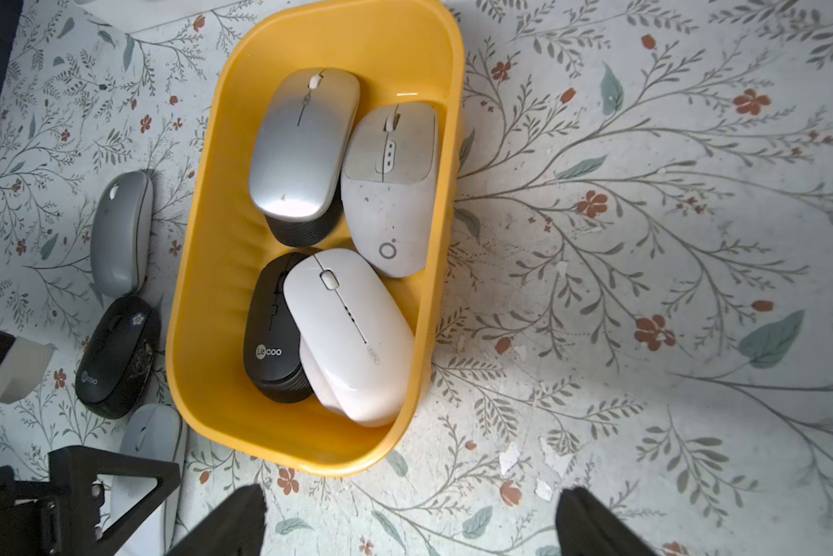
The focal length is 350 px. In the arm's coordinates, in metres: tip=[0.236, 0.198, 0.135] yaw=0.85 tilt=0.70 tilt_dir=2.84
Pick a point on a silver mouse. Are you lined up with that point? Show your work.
Silver mouse: at (303, 146)
Spot straight below the gripper: (483, 430)
Gap right in the image ≈ -0.097 m
Gap up in the image ≈ 0.160 m
Image right, in the arm's axes = (cos(yaw), sin(yaw)) = (cos(0.85), sin(0.85)) = (0.660, 0.751)
Image up, in the arm's axes = (-sin(yaw), cos(yaw)) = (-0.751, 0.660)
Move = gap right × image right + gap up × image up = -0.097 × (0.660, 0.751) + 0.160 × (-0.751, 0.660) = (-0.184, 0.033) m
New position = tip + move = (0.236, 0.198) + (-0.184, 0.033) = (0.052, 0.231) m
Length of the move = √((-0.184)² + 0.033²) = 0.187 m
Lined up (within 0.02 m)? 0.187 ≥ 0.02, so no
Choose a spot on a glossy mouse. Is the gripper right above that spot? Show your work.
Glossy mouse: at (348, 336)
Spot straight below the gripper: (483, 430)
Gap right in the image ≈ -0.068 m
Gap up in the image ≈ 0.052 m
Image right, in the arm's axes = (cos(yaw), sin(yaw)) = (cos(0.85), sin(0.85)) = (0.660, 0.751)
Image up, in the arm's axes = (-sin(yaw), cos(yaw)) = (-0.751, 0.660)
Move = gap right × image right + gap up × image up = -0.068 × (0.660, 0.751) + 0.052 × (-0.751, 0.660) = (-0.084, -0.017) m
New position = tip + move = (0.236, 0.198) + (-0.084, -0.017) = (0.152, 0.181) m
Length of the move = √((-0.084)² + (-0.017)²) = 0.086 m
Lined up (within 0.02 m)? 0.086 ≥ 0.02, so no
